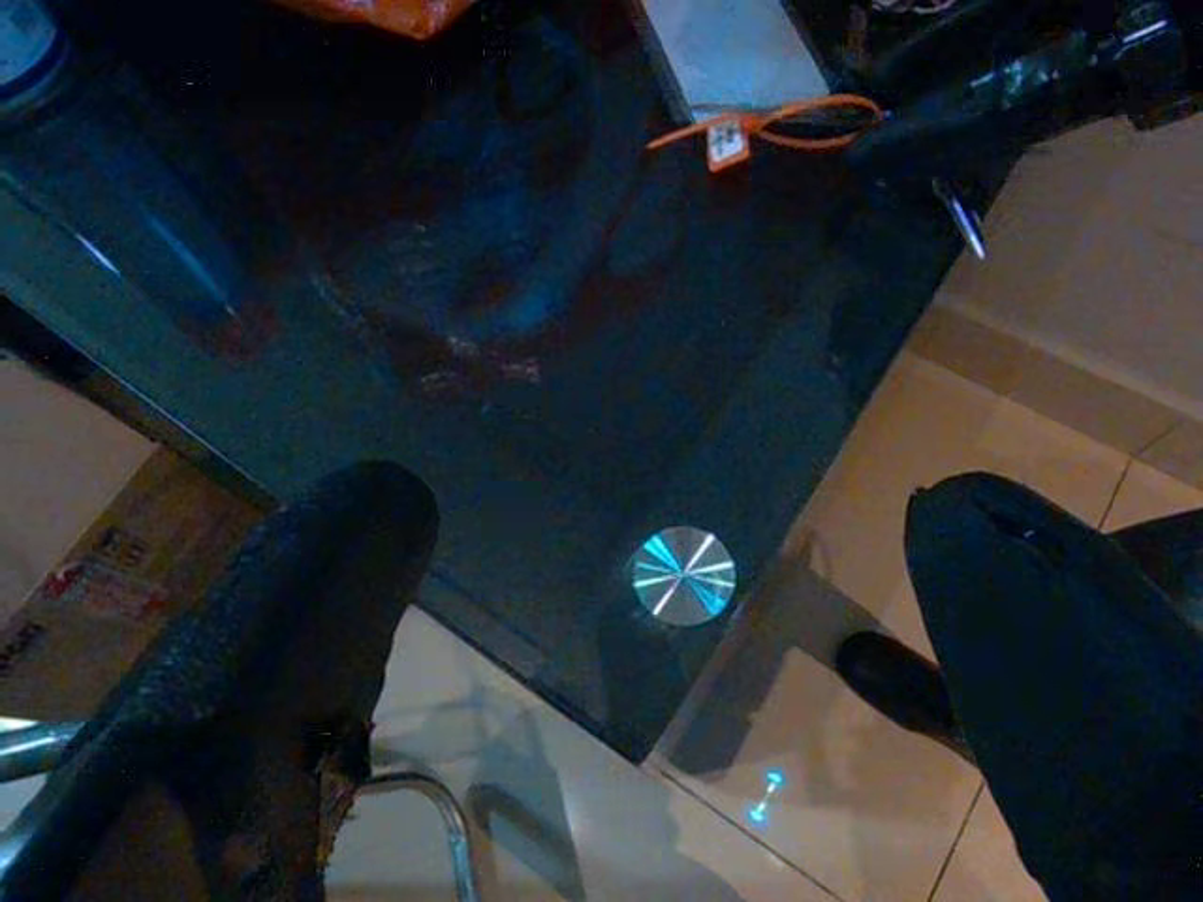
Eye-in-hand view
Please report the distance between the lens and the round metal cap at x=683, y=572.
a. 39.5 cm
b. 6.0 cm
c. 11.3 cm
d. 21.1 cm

d

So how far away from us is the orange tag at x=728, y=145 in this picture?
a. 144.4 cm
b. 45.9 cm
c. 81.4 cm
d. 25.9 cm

d

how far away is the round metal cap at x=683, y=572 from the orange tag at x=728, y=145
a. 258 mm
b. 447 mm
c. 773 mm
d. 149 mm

d

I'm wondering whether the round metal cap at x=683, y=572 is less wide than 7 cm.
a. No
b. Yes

b

